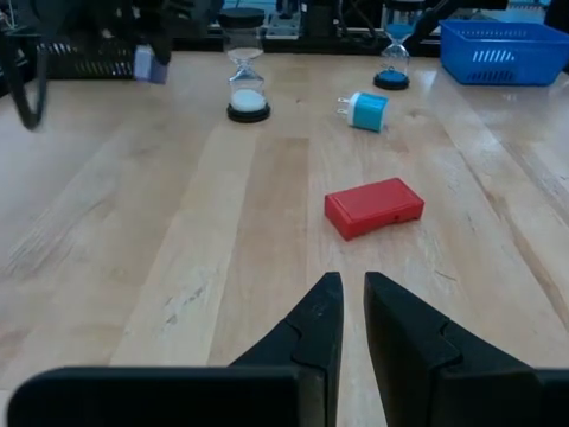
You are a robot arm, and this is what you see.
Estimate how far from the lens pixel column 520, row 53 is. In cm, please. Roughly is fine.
45 cm

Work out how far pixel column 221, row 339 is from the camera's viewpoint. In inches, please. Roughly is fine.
8 in

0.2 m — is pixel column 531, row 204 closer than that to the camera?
no

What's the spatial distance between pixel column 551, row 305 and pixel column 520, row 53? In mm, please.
378 mm

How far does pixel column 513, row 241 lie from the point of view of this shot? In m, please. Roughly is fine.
0.25 m

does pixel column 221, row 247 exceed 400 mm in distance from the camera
no

